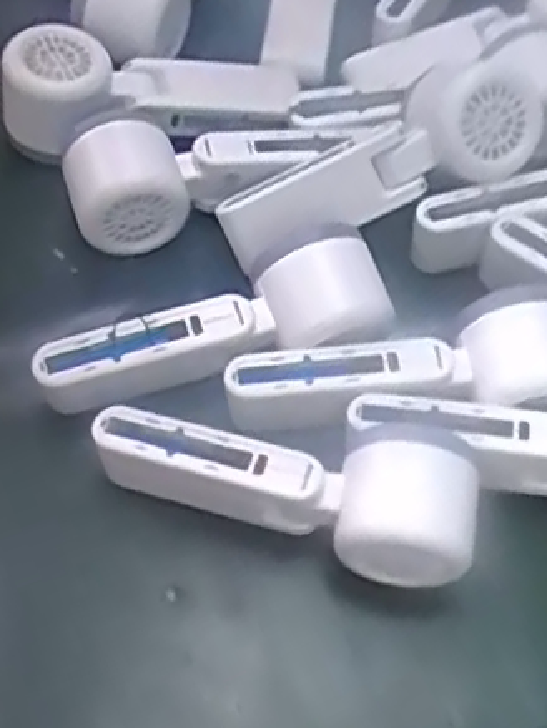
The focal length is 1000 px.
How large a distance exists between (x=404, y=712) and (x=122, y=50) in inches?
14.54

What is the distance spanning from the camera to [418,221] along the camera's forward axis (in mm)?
499

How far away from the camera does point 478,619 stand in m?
0.427

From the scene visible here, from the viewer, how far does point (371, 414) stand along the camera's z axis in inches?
17.35

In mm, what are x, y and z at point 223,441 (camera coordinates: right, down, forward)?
(-21, 33, 426)

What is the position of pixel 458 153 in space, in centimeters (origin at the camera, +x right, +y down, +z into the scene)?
(9.0, -10.3, 49.6)

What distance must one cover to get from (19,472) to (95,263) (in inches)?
5.02

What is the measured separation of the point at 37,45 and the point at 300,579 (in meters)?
0.294

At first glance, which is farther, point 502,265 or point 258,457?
point 502,265

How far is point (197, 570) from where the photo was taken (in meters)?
0.435

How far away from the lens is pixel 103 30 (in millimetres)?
545

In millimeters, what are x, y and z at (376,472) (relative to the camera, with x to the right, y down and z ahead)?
(42, 44, 407)

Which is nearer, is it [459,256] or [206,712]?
[206,712]

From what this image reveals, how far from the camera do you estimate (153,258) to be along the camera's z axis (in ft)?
1.726

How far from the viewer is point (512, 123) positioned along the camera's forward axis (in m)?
0.494

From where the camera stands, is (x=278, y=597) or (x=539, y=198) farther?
(x=539, y=198)

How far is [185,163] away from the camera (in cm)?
50.2

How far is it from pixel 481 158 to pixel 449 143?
0.69 inches

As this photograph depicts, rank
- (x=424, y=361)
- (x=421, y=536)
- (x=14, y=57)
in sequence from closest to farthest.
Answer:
(x=421, y=536) → (x=424, y=361) → (x=14, y=57)

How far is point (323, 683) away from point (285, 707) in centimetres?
1.9

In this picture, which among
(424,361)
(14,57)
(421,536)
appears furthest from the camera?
(14,57)

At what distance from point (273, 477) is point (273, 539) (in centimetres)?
4.2

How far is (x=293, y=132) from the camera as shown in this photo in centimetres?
51.8
